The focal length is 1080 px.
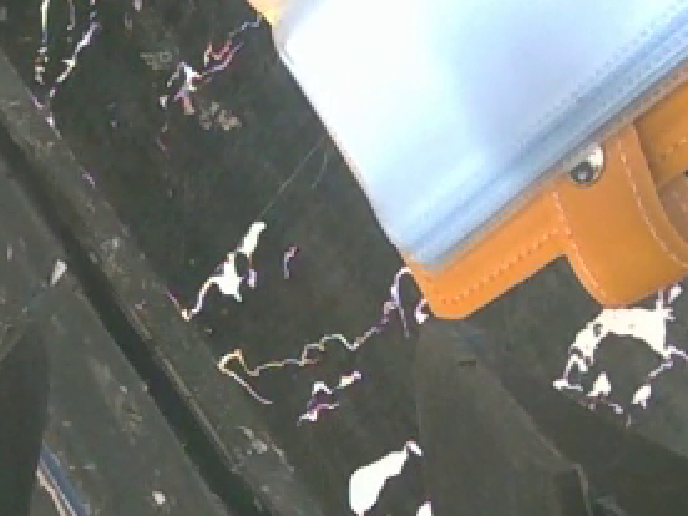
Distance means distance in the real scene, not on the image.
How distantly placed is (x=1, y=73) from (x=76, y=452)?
0.127m

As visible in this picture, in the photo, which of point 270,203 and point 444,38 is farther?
point 270,203

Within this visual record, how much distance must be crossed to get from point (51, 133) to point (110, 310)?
0.186ft

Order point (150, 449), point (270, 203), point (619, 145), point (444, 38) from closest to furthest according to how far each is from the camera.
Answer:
point (619, 145), point (444, 38), point (270, 203), point (150, 449)

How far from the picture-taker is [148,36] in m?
0.282

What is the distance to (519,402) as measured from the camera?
10.8cm

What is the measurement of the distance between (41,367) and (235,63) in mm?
140

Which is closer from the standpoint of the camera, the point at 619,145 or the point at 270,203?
the point at 619,145

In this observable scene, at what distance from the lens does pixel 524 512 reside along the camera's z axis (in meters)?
0.094

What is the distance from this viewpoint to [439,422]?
0.131m

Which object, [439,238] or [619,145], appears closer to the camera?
[619,145]

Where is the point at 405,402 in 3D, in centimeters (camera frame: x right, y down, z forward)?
(1.3, 3.4, 25.9)

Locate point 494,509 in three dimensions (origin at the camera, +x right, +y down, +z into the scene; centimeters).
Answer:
(1.4, 2.4, 10.5)

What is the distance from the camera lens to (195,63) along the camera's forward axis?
0.899 feet

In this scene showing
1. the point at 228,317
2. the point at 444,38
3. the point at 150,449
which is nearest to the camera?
the point at 444,38

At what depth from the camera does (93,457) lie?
0.352m

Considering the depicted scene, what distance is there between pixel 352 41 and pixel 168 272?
10.6 centimetres

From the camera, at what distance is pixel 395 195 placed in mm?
219

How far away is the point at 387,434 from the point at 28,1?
164 millimetres

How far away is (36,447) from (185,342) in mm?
166

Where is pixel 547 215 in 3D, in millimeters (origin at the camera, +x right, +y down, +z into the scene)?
(37, -8, 204)

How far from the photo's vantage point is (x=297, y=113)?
0.844 ft

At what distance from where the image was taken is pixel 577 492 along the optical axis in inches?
3.35
